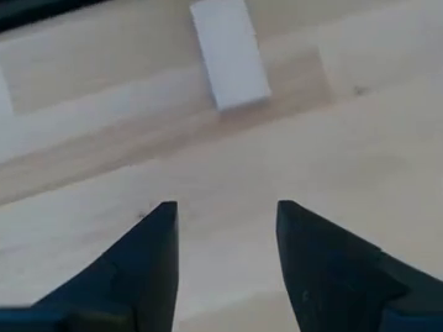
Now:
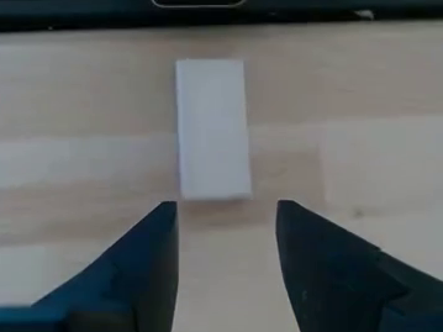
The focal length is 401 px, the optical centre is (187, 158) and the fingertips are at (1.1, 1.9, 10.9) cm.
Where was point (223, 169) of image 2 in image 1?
[245, 82]
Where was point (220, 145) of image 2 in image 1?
[238, 62]
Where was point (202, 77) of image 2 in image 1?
[213, 13]
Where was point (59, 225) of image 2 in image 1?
[129, 152]
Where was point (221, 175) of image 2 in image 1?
[244, 87]
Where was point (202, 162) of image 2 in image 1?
[228, 79]
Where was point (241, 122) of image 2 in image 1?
[251, 42]
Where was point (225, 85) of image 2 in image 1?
[232, 15]
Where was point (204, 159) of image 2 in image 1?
[229, 76]
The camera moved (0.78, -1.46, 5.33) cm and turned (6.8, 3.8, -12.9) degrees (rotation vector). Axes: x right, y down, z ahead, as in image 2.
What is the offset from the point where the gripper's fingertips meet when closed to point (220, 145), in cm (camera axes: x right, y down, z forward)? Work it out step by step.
Match in image 1: (238, 62)
Lens distortion: small
With the camera's turn undone = (238, 62) rotated by (-6.8, -3.8, 12.9) degrees = (225, 122)
Shift in y = 122 - 145 = -23 px
Pixels from centre = 122 - 158 = -36 px
Depth = (focal length * move down - pixels from centre * move ahead) / shift = (401 * (-1.46) - (-36) * 5.33) / (-23) = (-585.46 - (-191.88)) / (-23) = -393.58 / (-23) = 17.1 cm
Right of the camera = (x - centre x) * depth / focal length = (220 - 187) * 17.1 / 401 = 1.4 cm
Down from the camera = (y - centre y) * depth / focal length = (145 - 158) * 17.1 / 401 = -0.6 cm
From the fingertips = (right, down, depth) - fingertips = (1.4, -0.6, 17.1) - (1.1, 1.9, 10.9) = (0.3, -2.5, 6.2) cm
Between the fingers? no
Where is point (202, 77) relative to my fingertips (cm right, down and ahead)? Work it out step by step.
Match in image 1: (213, 13)
Lens distortion: small
With the camera's turn undone = (213, 13) rotated by (-6.8, -3.8, 12.9) degrees = (211, 71)
Shift in x = 211 - 202 = 9 px, too small to triangulate
Depth ≈ 17.9 cm
Right of the camera = (x - centre x) * depth / focal length = (202 - 187) * 17.9 / 401 = 0.7 cm
Down from the camera = (y - centre y) * depth / focal length = (77 - 158) * 17.9 / 401 = -3.6 cm
From the fingertips = (right, down, depth) - fingertips = (0.7, -3.6, 17.9) - (1.1, 1.9, 10.9) = (-0.4, -5.5, 7.0) cm
Between the fingers? no
